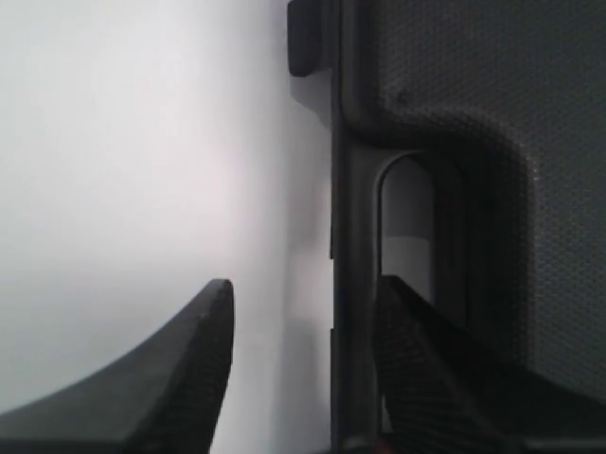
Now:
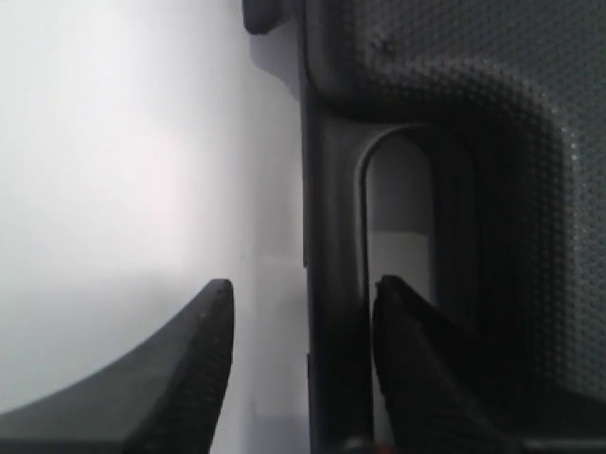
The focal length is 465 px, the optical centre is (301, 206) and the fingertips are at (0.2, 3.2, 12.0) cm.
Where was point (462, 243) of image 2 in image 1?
[456, 245]
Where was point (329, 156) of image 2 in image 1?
[353, 172]
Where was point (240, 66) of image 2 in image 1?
[282, 101]
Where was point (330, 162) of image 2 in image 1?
[355, 177]
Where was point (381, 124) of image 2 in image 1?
[394, 150]
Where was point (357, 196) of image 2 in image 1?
[374, 206]
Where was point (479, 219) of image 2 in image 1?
[469, 226]
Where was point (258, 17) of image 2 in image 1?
[301, 64]
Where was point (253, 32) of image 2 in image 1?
[295, 75]
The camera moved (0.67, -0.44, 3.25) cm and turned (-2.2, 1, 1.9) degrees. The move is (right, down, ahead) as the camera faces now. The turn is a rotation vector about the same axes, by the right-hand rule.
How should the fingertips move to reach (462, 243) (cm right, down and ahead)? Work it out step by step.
In image 1: (456, 245)
Lens distortion: small
Without the rotation = (456, 245) rotated by (2.2, -1, -1.9) degrees = (448, 222)
Parallax in y = 222 - 243 = -21 px
Pixels from centre = 222 - 206 = 16 px
Depth = (focal length * move down - pixels from centre * move ahead) / parallax = (465 * (-0.44) - 16 * 3.25) / (-21) = (-204.6 - 52) / (-21) = -256.6 / (-21) = 12.2 cm
Right of the camera = (x - centre x) * depth / focal length = (462 - 301) * 12.2 / 465 = 4.2 cm
Down from the camera = (y - centre y) * depth / focal length = (243 - 206) * 12.2 / 465 = 1.0 cm
Offset = (right, down, depth) - fingertips = (4.2, 1.0, 12.2) - (0.2, 3.2, 12.0) = (4.0, -2.2, 0.2) cm
Is that point where the fingertips would close? no
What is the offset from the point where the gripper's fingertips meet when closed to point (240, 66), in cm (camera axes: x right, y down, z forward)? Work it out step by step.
In image 1: (282, 101)
Lens distortion: small
Without the rotation = (282, 101) rotated by (2.2, -1, -1.9) degrees = (270, 83)
Parallax in x = 270 - 240 = 30 px
Pixels from centre = 270 - 301 = -31 px
Depth = (focal length * move right - pixels from centre * move ahead) / parallax = (465 * 0.67 - (-31) * 3.25) / 30 = (311.55 - (-100.75)) / 30 = 412.3 / 30 = 13.7 cm
Right of the camera = (x - centre x) * depth / focal length = (240 - 301) * 13.7 / 465 = -1.8 cm
Down from the camera = (y - centre y) * depth / focal length = (66 - 206) * 13.7 / 465 = -4.1 cm
Offset = (right, down, depth) - fingertips = (-1.8, -4.1, 13.7) - (0.2, 3.2, 12.0) = (-2.0, -7.3, 1.7) cm
Is that point where the fingertips would close? no
